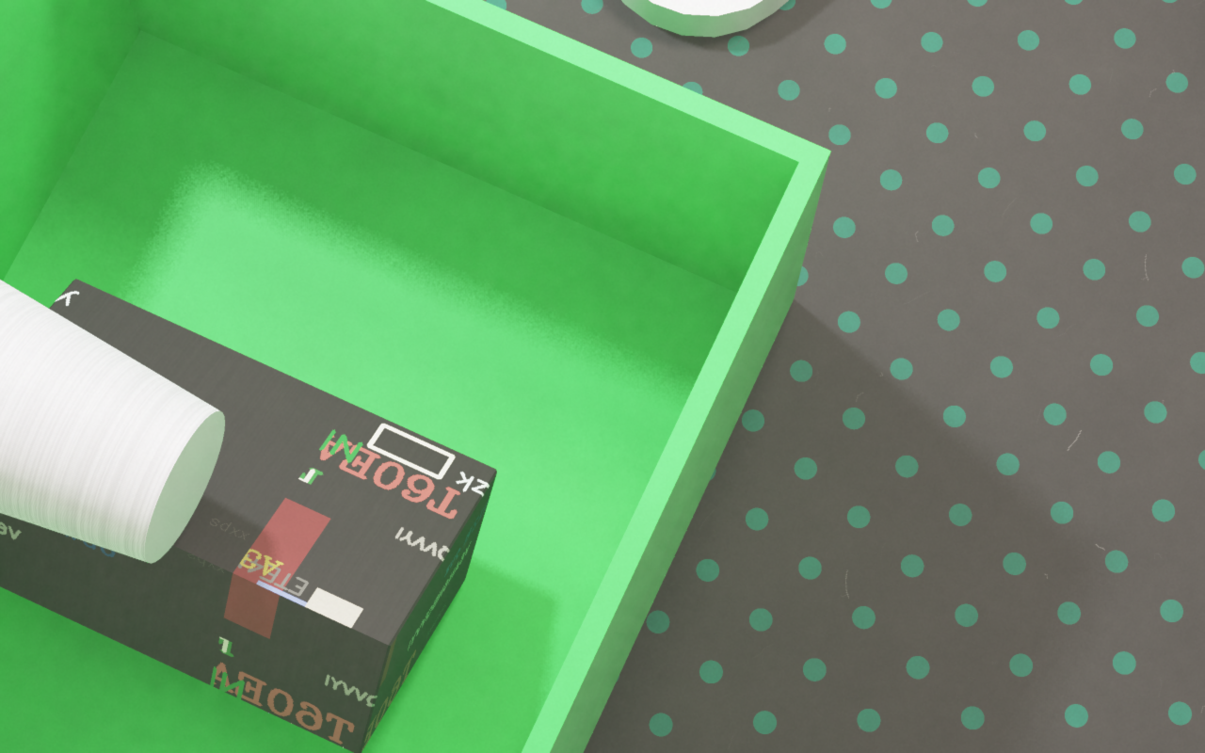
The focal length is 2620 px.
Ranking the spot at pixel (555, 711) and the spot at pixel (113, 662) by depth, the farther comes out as the spot at pixel (113, 662).
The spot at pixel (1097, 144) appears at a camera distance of 1077 millimetres.
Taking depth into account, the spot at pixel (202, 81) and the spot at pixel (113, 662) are 242 millimetres apart.
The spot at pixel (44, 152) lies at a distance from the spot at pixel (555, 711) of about 346 millimetres.
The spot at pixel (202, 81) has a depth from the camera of 1079 millimetres.
